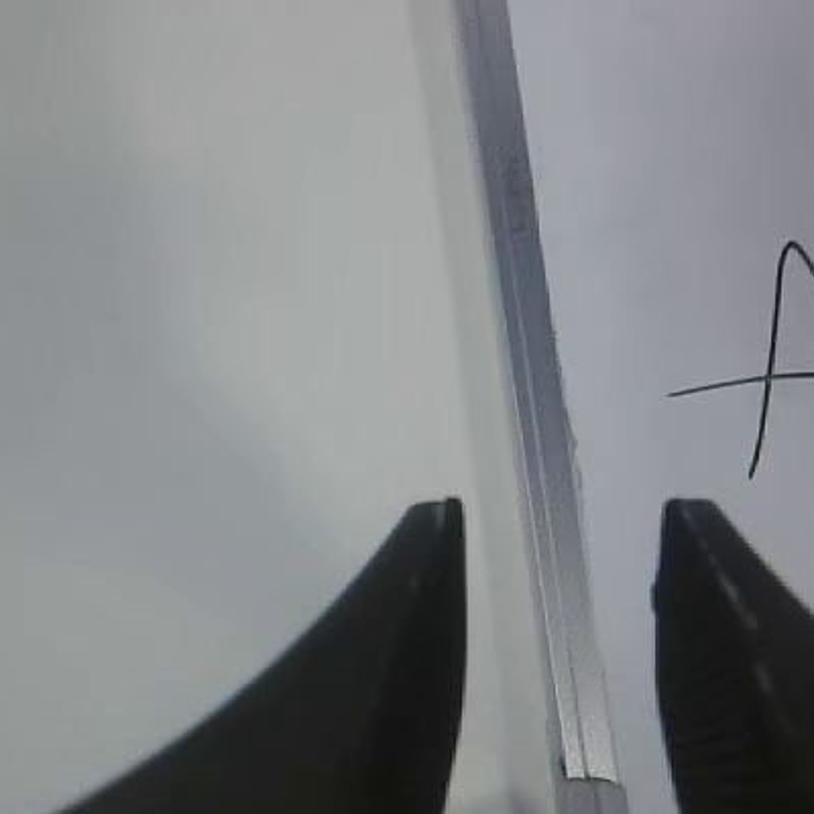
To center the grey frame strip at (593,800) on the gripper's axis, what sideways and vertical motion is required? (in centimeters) right by 1.4cm; down by 22.7cm
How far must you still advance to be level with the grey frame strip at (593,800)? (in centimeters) 17.8cm
